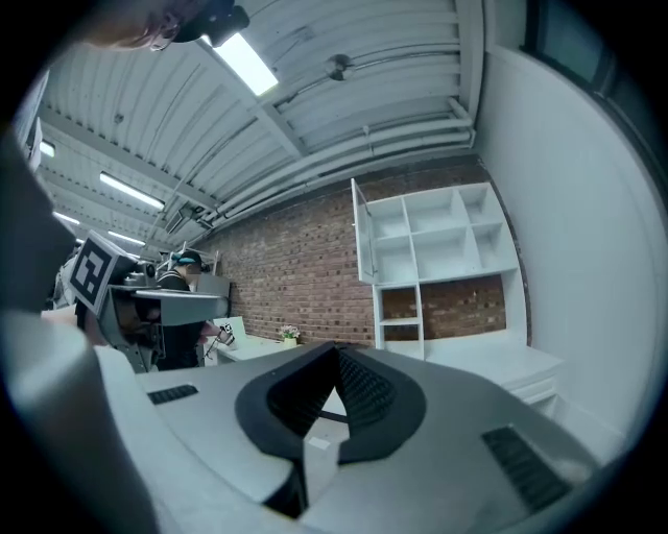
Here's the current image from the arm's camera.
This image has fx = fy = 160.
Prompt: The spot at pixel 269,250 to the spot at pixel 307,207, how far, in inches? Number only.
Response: 29.0

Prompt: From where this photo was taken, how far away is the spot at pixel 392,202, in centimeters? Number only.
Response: 113.8

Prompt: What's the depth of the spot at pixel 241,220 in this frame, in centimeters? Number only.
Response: 240.5

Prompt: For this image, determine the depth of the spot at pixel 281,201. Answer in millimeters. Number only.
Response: 2076

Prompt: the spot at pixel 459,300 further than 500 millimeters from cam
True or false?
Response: True.

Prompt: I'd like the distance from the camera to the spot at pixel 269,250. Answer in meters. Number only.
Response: 1.938

